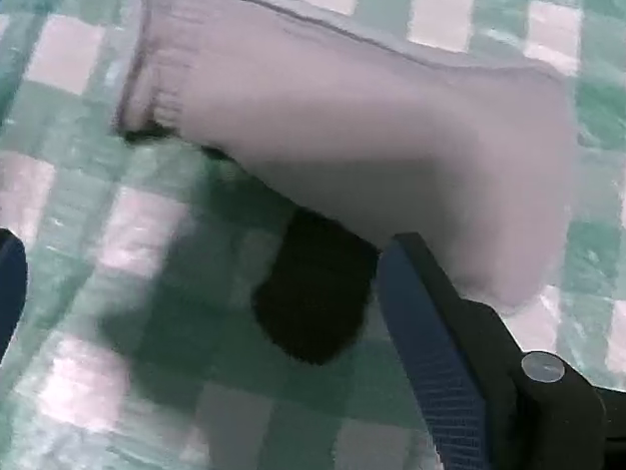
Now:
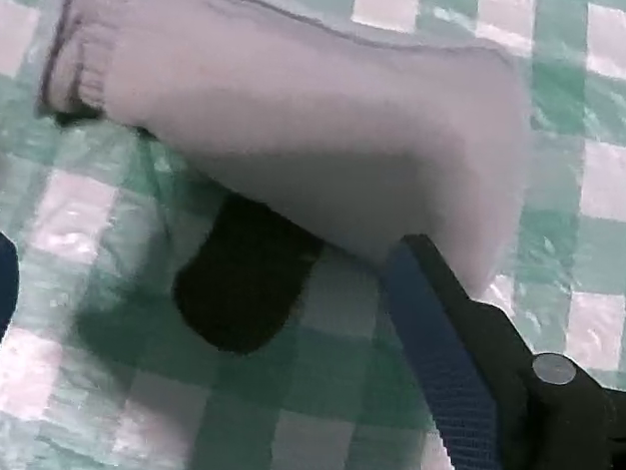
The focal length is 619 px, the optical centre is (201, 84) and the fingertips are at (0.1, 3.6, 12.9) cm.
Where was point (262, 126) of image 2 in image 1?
[328, 145]
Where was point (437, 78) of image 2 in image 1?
[490, 97]
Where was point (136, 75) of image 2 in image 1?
[210, 96]
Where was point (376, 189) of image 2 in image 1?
[434, 205]
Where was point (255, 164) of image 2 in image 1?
[322, 181]
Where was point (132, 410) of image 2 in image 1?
[201, 420]
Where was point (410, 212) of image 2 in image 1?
[465, 228]
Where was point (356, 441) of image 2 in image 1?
[414, 446]
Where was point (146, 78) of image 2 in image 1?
[219, 99]
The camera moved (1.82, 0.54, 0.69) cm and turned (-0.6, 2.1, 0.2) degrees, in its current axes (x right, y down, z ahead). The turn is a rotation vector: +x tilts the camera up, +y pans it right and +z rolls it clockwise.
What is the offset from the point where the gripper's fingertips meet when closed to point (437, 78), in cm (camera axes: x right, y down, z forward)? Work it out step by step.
Same point in image 1: (490, 97)
Lens distortion: too large to triangulate
Estimated depth ≈ 23.5 cm
Right of the camera ≈ 9.4 cm
Down from the camera ≈ -0.3 cm
Offset = (right, down, depth) - fingertips = (9.4, -0.3, 23.5) - (0.1, 3.6, 12.9) = (9.3, -3.9, 10.6) cm
If I closed now, would that point be between the fingertips? no
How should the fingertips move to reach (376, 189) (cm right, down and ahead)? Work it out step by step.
Same point in image 1: (434, 205)
Lens distortion: too large to triangulate
Estimated depth ≈ 20.5 cm
Right of the camera ≈ 6.0 cm
Down from the camera ≈ 3.6 cm
Offset = (right, down, depth) - fingertips = (6.0, 3.6, 20.5) - (0.1, 3.6, 12.9) = (5.9, 0.0, 7.6) cm
If I closed now, would that point be between the fingertips? no
